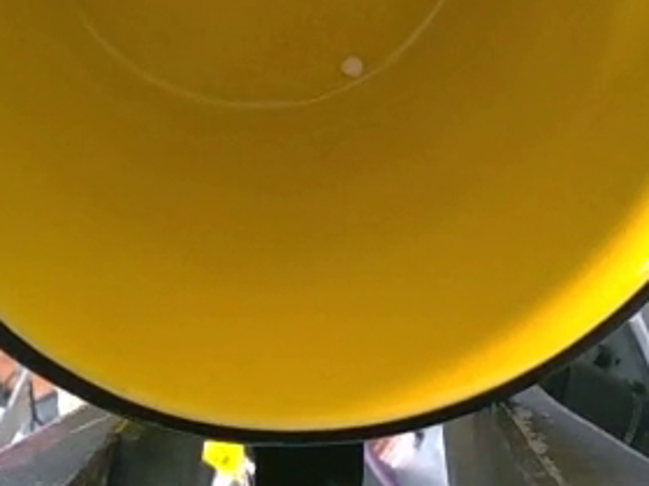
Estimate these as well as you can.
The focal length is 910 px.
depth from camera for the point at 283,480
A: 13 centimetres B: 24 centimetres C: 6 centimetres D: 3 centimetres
A
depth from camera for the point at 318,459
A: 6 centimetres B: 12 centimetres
B
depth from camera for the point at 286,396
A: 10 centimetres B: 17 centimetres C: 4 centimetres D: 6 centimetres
A
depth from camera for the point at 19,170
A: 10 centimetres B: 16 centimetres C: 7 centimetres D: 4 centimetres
A
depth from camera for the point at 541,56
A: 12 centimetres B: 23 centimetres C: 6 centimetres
A
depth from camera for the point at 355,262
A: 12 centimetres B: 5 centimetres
A
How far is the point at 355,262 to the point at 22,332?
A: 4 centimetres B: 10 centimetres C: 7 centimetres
A
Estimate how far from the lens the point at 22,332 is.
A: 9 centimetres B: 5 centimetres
A
